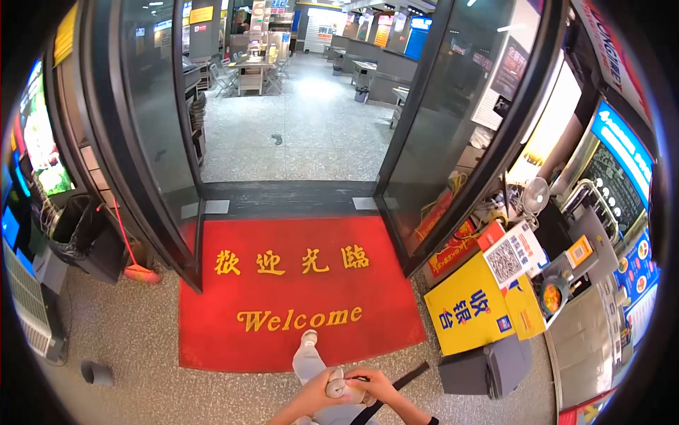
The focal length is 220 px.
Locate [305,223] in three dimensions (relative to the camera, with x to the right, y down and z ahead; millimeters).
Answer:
(-251, 85, 1894)

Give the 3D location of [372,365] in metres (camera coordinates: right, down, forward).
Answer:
(0.268, 1.042, 1.220)

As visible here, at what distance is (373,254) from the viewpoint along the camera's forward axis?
177.8 cm

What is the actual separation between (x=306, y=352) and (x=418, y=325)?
920mm

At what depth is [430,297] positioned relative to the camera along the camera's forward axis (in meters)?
1.464

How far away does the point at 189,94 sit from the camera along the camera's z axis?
5.153 ft

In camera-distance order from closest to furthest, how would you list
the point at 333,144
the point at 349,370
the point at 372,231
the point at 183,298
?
1. the point at 349,370
2. the point at 183,298
3. the point at 372,231
4. the point at 333,144

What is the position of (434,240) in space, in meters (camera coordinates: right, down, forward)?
(0.651, 0.174, 1.296)

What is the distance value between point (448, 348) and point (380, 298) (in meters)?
0.666

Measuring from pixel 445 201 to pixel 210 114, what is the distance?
382.1 centimetres

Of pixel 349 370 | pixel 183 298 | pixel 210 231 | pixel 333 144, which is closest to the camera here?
pixel 349 370

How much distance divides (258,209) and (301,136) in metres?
1.454

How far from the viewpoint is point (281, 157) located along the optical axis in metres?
2.421

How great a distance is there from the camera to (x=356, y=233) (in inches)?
75.92

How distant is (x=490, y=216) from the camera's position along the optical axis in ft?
3.981

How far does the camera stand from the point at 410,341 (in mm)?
1364

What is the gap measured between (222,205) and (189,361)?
1.337m

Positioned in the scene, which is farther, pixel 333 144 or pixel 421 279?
pixel 333 144

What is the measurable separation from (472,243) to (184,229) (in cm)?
224.8

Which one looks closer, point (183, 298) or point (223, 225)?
point (183, 298)

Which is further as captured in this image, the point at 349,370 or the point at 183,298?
the point at 183,298

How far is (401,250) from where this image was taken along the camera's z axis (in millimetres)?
1768

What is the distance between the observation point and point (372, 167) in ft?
8.637
